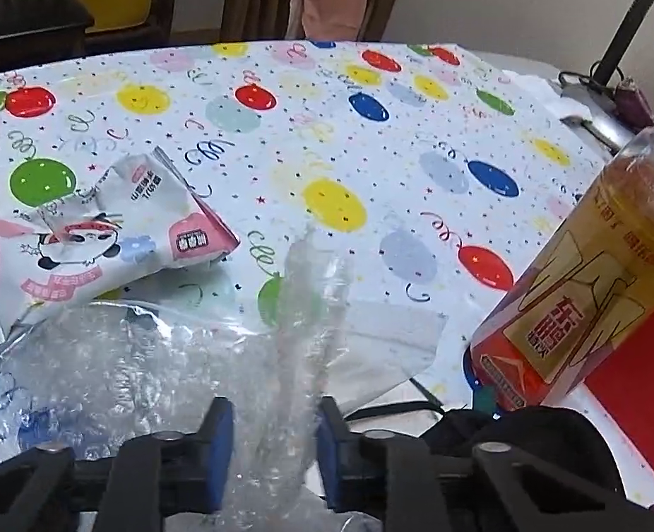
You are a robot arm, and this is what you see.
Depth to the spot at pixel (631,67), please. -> around 759 millimeters
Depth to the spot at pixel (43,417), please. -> around 202 millimeters
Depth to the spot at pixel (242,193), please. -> around 342 millimeters
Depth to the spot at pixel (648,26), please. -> around 704 millimeters
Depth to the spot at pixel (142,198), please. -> around 259 millimeters
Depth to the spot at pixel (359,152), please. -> around 416 millimeters
